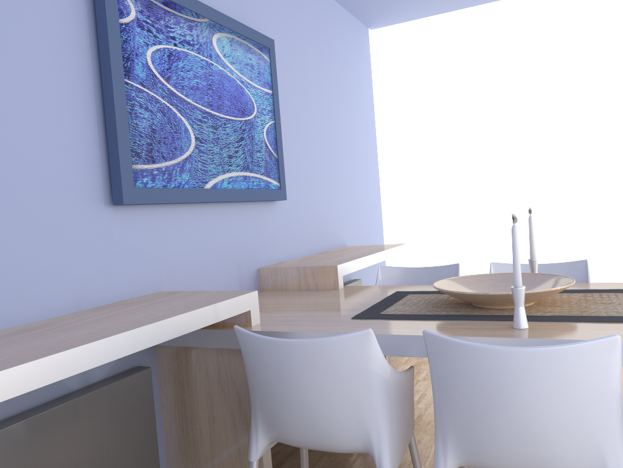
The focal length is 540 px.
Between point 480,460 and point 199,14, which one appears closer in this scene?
point 480,460

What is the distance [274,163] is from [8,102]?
1.51 metres

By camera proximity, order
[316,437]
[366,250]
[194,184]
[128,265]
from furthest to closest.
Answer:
[366,250] → [194,184] → [128,265] → [316,437]

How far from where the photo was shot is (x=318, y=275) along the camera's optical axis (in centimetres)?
274

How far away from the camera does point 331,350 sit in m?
1.44

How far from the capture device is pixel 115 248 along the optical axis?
1.99 meters

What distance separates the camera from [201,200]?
2357 mm

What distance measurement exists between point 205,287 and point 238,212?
18.2 inches

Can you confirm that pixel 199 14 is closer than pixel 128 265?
No

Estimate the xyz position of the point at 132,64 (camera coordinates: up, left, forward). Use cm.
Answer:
(63, 67, 203)

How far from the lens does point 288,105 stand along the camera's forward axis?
10.9ft

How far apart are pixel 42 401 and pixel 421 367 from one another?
8.46 feet

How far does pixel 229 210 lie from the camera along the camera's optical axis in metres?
2.67

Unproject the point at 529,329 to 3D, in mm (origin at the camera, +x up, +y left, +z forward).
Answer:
(-281, -642, 1592)

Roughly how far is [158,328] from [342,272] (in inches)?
53.9

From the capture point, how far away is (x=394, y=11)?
14.5ft

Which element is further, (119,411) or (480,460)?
(119,411)

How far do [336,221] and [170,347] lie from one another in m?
1.99

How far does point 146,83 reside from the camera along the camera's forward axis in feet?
6.85

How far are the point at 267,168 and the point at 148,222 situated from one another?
91cm

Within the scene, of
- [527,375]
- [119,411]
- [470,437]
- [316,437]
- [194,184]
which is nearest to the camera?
[527,375]

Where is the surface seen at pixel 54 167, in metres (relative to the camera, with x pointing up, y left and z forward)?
(0.22, 0.85, 1.77)

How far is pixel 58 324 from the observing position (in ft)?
5.24
